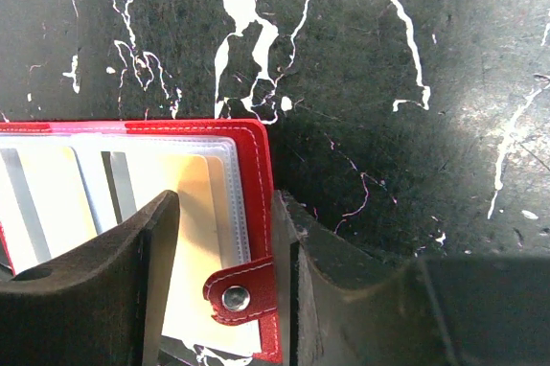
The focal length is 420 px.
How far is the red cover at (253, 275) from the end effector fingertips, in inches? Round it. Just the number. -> 1
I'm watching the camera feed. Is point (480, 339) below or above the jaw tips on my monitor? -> below
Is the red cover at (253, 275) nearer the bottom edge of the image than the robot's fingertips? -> yes
